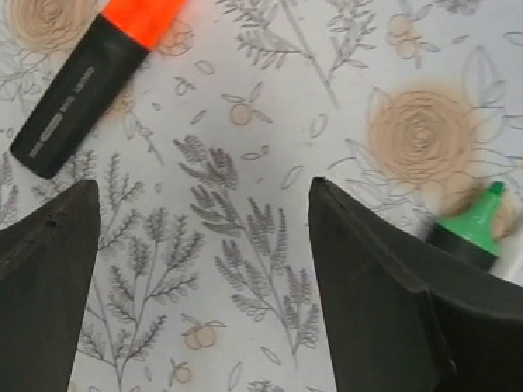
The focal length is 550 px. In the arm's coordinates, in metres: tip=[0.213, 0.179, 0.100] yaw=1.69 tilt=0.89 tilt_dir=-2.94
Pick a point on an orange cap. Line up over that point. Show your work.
Orange cap: pixel (146, 3)
Spot straight below the gripper: (227, 169)
Error right in the image ≈ -0.032 m
Error up in the image ≈ 0.069 m
Image right, in the arm's axes = (cos(yaw), sin(yaw)) = (cos(1.69), sin(1.69)) = (-0.119, 0.993)
Image up, in the arm's axes = (-sin(yaw), cos(yaw)) = (-0.993, -0.119)
Move = error right * image right + error up * image up = -0.032 * (-0.119, 0.993) + 0.069 * (-0.993, -0.119) = (-0.065, -0.040) m
Goal = tip + move = (0.213, 0.179) + (-0.065, -0.040) = (0.148, 0.139) m
Distance to move = sqrt((-0.065)^2 + (-0.040)^2) = 0.076 m
Lined up before moving (within 0.02 m)? 0.076 >= 0.02, so no
